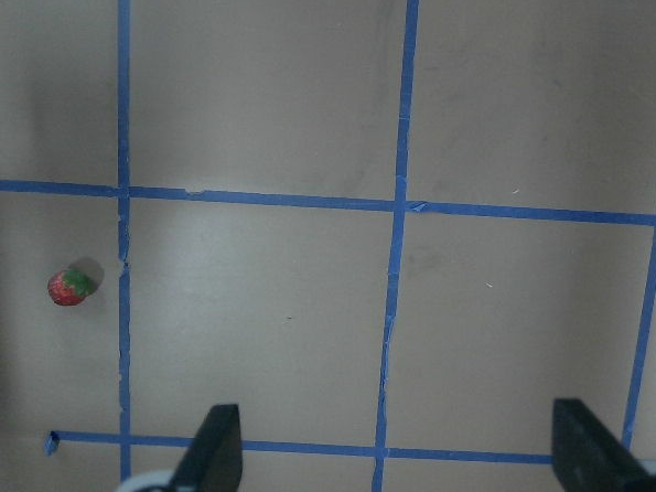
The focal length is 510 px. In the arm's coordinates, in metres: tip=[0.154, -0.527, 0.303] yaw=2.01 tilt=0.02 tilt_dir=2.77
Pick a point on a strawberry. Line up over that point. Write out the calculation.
Strawberry: at (70, 287)
Going straight down, the gripper lands at: (366, 263)
Gap right in the image ≈ -0.254 m
Gap up in the image ≈ -0.011 m
Image right, in the arm's axes = (cos(yaw), sin(yaw)) = (cos(2.01), sin(2.01)) = (-0.425, 0.905)
Image up, in the arm's axes = (-sin(yaw), cos(yaw)) = (-0.905, -0.425)
Move = gap right * image right + gap up * image up = -0.254 * (-0.425, 0.905) + (-0.011) * (-0.905, -0.425) = (0.118, -0.225) m
Target = tip + move = (0.154, -0.527) + (0.118, -0.225) = (0.272, -0.752) m
Distance to move = sqrt(0.118^2 + (-0.225)^2) = 0.254 m
Already lined up (within 0.02 m)? 0.254 >= 0.02, so no
